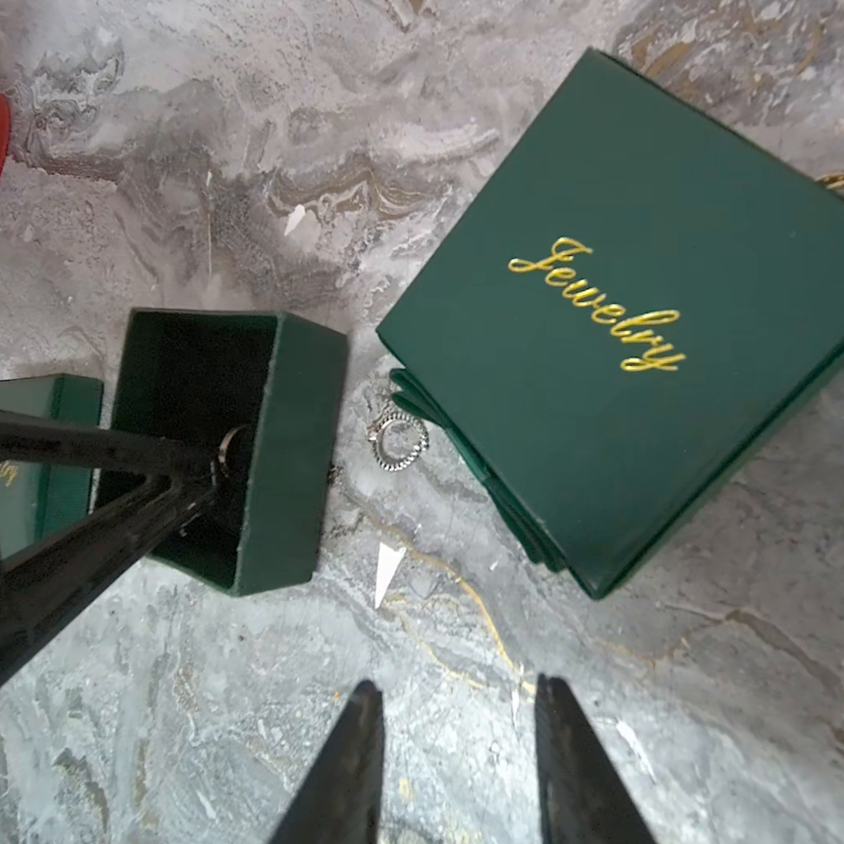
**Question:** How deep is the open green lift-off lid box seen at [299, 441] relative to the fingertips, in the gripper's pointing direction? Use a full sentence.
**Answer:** The forward offset of the open green lift-off lid box seen at [299, 441] from the gripper's fingertips along the gripper's pointing direction is 8.9 centimetres.

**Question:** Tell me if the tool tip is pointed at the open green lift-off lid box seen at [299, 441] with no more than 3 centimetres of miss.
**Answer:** no

